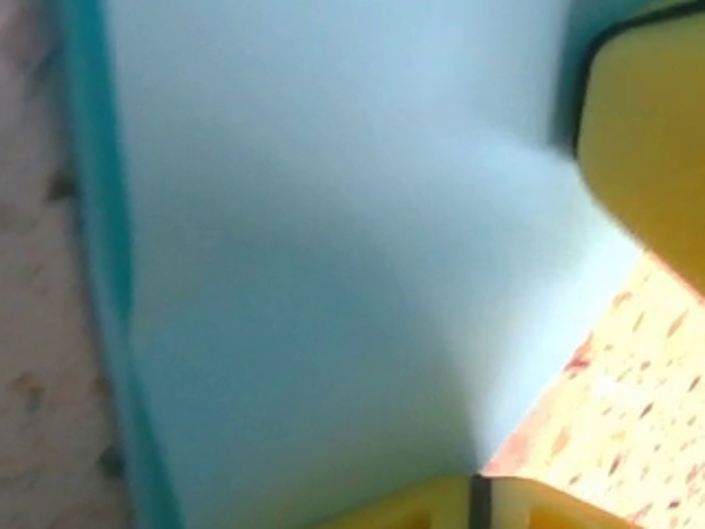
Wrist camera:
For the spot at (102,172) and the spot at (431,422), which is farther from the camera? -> The more distant is the spot at (431,422).
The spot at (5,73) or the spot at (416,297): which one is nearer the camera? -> The spot at (5,73), I think.
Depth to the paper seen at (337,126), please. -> Maybe 6.6 cm.
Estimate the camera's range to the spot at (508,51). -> The depth is 7.2 cm.
